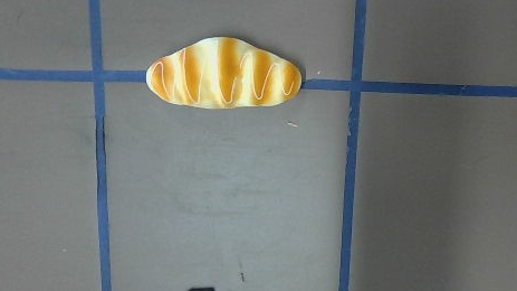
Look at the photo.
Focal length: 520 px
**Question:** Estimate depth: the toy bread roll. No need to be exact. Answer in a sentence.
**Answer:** The depth is 440 millimetres.

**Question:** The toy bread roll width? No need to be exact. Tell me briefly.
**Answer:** 59 millimetres or so.

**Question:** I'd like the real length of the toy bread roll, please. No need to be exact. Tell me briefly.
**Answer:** About 132 millimetres.

